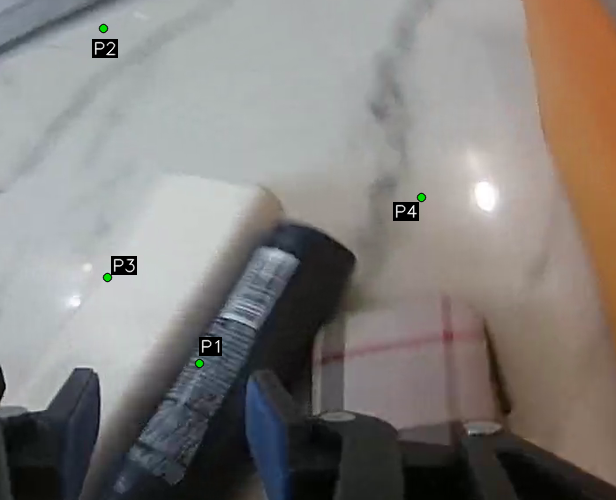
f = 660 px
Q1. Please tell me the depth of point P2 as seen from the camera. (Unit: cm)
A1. 44.9

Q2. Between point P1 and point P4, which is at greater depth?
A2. point P4

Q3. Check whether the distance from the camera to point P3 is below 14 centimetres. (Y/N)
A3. N

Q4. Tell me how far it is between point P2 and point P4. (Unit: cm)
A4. 30.1

